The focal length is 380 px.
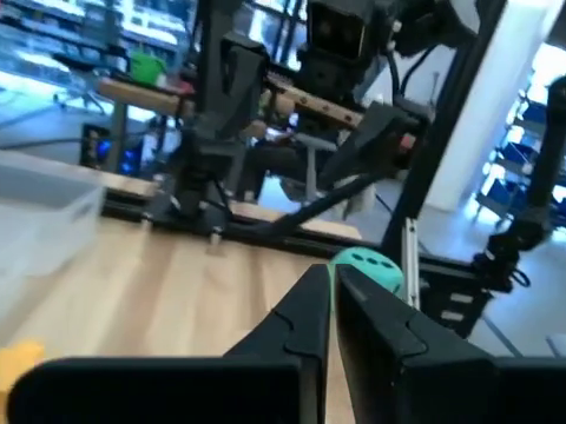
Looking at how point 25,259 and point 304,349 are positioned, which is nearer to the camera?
point 304,349

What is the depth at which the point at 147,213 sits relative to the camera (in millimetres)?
601

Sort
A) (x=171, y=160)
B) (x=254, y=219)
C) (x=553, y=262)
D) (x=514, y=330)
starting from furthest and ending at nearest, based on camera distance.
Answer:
(x=553, y=262)
(x=514, y=330)
(x=254, y=219)
(x=171, y=160)

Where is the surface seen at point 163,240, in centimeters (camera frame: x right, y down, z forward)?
(-17.9, 4.3, 58.1)

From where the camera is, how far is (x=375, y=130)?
27.6 centimetres

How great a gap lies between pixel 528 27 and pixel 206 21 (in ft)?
13.738

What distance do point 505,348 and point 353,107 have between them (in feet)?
7.821

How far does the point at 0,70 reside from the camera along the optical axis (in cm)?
405.7

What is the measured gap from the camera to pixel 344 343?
8.9cm

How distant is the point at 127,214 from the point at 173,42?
12.695 ft

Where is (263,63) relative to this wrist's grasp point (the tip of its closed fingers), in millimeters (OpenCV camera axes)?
(-30, -139, 198)

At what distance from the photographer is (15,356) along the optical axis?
0.300 meters

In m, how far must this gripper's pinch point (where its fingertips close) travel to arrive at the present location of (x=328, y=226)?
0.681

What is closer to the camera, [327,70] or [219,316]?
[327,70]

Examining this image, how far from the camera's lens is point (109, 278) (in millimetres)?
464

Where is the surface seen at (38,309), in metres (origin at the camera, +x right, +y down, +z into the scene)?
(-0.244, 0.098, 0.390)

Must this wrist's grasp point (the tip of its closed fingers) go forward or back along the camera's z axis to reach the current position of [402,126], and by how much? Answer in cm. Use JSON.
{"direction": "forward", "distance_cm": 17.2}

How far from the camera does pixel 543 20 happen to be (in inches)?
138.51

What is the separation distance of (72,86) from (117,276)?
4429 millimetres

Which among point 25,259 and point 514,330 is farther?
point 514,330

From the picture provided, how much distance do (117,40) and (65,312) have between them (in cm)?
424.6

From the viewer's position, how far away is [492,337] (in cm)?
221.8

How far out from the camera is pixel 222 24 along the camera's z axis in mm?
542

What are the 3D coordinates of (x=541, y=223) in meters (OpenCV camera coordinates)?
(0.461, 0.020, 0.654)

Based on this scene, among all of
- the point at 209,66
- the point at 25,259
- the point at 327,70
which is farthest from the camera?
the point at 209,66

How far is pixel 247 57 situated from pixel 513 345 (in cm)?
253.1

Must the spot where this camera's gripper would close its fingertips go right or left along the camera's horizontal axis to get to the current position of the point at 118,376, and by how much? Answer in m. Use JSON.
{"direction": "left", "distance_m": 0.030}
